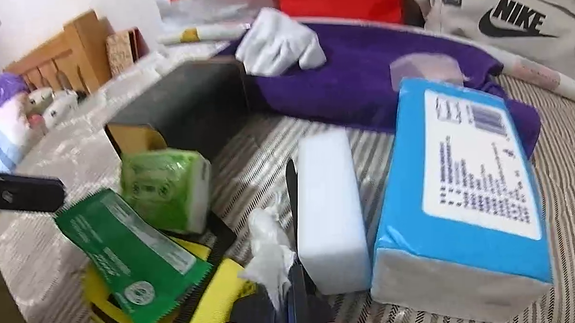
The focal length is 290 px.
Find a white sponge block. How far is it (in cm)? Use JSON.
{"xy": [334, 253], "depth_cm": 12.2}
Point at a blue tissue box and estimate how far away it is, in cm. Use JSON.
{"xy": [460, 243], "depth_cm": 10.1}
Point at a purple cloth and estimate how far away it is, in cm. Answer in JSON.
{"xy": [350, 91], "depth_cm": 23.4}
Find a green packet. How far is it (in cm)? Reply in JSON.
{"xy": [147, 270], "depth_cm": 15.4}
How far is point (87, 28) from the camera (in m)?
0.700
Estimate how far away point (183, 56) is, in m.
0.472
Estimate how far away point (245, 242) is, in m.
0.190
